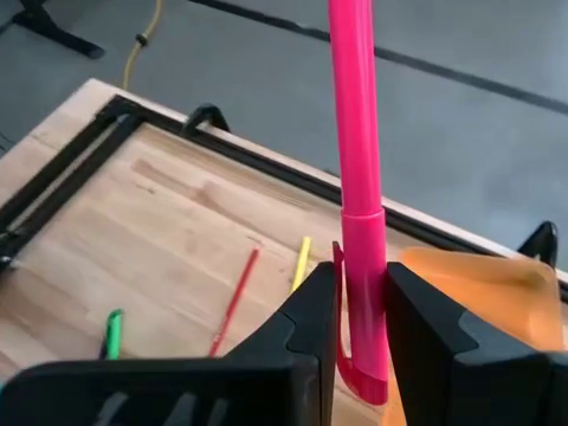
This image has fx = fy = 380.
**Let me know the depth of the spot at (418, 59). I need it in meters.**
About 1.956 meters

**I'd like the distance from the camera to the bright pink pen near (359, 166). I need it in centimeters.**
About 9.5 centimeters

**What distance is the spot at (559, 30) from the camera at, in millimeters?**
About 1894 millimeters

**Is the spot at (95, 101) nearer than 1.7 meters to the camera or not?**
Yes

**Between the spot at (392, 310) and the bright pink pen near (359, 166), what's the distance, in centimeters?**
About 3.6 centimeters

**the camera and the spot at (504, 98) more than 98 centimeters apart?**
Yes

